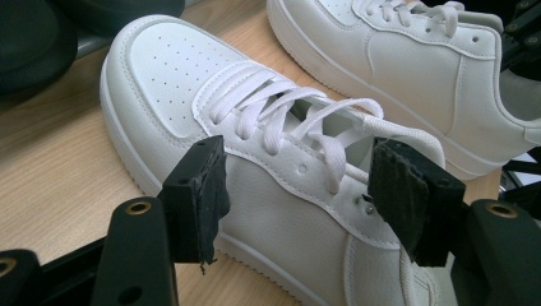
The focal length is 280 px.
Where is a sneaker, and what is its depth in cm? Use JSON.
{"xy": [188, 92], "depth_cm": 14.6}
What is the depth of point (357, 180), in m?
0.11
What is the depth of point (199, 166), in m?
0.08
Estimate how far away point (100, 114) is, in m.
0.19
